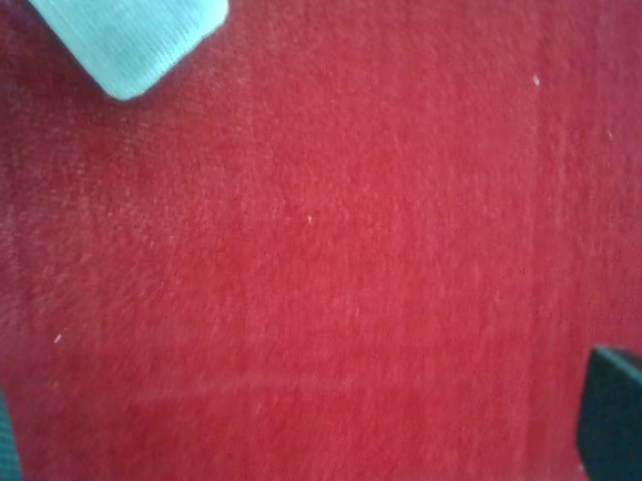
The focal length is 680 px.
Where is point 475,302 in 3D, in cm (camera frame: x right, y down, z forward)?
(7.0, 2.8, 30.8)

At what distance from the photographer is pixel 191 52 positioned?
0.882 ft

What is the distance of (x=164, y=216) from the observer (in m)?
0.275

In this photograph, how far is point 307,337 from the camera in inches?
11.58

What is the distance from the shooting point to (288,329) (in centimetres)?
29.2

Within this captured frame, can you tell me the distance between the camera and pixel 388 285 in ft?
0.978

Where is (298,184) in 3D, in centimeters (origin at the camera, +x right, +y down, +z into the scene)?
(-0.9, -2.3, 28.4)

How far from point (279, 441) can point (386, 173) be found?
0.415ft

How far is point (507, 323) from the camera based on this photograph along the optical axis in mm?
313

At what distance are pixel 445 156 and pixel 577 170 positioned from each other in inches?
2.49

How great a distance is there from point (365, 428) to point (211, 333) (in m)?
0.084

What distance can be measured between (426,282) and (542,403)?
87mm

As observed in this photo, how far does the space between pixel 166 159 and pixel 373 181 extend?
0.280ft

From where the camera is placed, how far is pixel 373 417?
1.006 ft

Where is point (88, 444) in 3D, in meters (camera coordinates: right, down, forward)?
(-0.096, 0.084, 0.281)

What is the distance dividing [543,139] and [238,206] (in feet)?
0.451

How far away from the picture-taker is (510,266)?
1.014 feet

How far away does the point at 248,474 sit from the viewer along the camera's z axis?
0.298m
